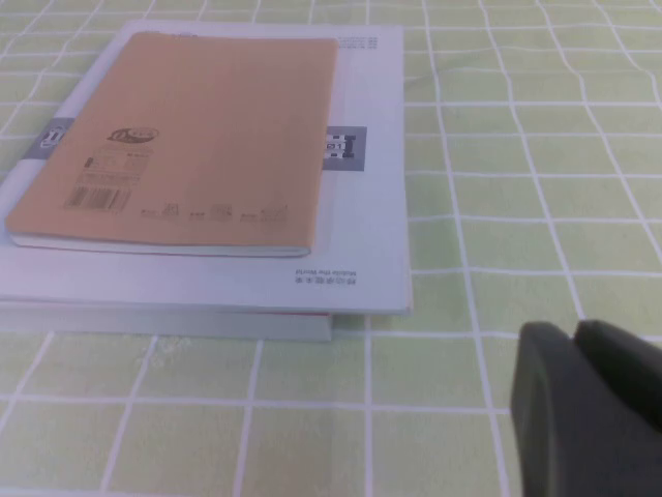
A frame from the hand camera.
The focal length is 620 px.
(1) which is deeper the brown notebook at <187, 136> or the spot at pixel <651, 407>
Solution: brown notebook at <187, 136>
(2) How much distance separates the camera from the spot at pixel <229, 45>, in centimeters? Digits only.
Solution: 40.8
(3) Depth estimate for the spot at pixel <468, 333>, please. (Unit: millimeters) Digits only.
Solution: 268
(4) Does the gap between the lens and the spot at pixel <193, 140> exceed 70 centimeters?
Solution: No
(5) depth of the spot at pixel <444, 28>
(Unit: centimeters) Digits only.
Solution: 48.4
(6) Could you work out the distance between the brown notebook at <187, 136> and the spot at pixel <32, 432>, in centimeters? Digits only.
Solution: 16.5
